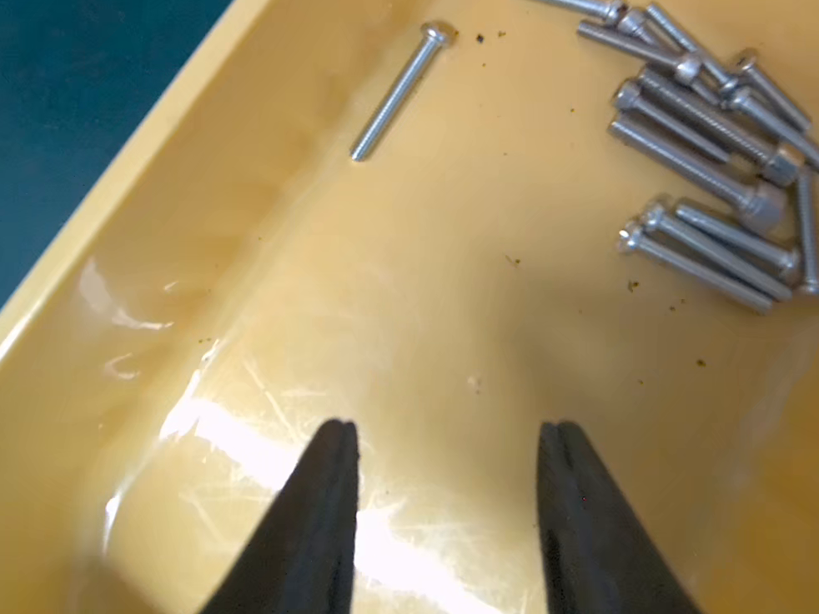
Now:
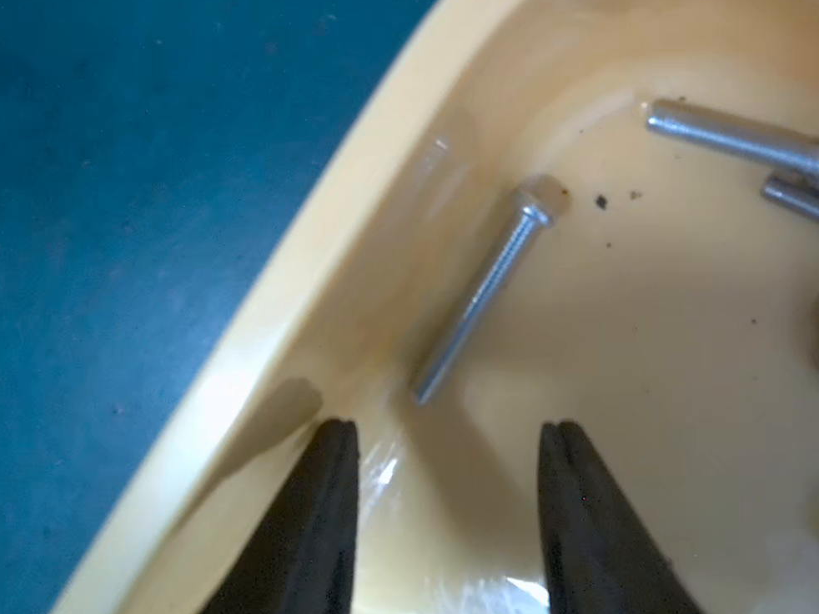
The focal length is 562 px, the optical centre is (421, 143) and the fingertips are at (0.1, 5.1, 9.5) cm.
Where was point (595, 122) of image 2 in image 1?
out of view
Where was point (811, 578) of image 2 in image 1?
[604, 268]
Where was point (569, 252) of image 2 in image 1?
[458, 69]
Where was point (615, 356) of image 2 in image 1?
[486, 132]
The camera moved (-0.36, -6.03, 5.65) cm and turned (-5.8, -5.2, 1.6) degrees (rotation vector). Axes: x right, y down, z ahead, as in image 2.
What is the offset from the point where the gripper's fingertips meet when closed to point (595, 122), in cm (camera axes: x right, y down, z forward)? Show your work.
Same point in image 1: out of view, so can't triangulate
Depth ≈ 11.4 cm
Right of the camera = (x − centre x) × depth / focal length = (595 − 421) × 11.4 / 562 = 3.5 cm
Down from the camera = (y − centre y) × depth / focal length = (122 − 143) × 11.4 / 562 = -0.4 cm
From the fingertips = (right, down, depth) − fingertips = (3.5, -0.4, 11.4) − (0.1, 5.1, 9.5) = (3.4, -5.5, 1.9) cm
Between the fingers? no
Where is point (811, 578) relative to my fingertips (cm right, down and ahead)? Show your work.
Same point in image 1: (604, 268)
Lens distortion: small
Corrected for the turn = (604, 268) rotated by (5.8, 5.2, -1.6) degrees = (661, 207)
Disparity in y = 207 − 578 = -371 px
Pixels from centre = 207 − 143 = 64 px
Depth = (focal length × move down − pixels from centre × move ahead) / disparity = (562 × (-6.03) − 64 × 5.65) / (-371) = (-3388.86 − 361.6) / (-371) = -3750.46 / (-371) = 10.1 cm
Right of the camera ≈ 7.0 cm
Down from the camera ≈ 7.3 cm
From the fingertips = (right, down, depth) − fingertips = (7.0, 7.3, 10.1) − (0.1, 5.1, 9.5) = (6.9, 2.2, 0.6) cm
Between the fingers? no
